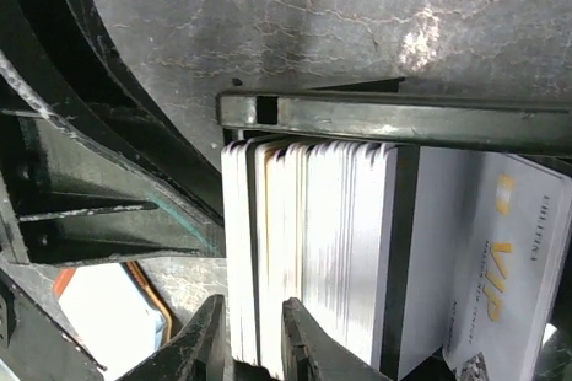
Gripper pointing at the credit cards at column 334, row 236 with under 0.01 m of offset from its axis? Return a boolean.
false
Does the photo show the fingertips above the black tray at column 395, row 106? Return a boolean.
false
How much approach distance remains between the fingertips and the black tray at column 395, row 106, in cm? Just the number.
0.7
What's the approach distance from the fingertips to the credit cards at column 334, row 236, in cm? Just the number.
1.2
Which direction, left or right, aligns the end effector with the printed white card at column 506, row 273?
right
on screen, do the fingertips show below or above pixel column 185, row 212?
below
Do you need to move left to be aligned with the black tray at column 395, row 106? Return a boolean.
false
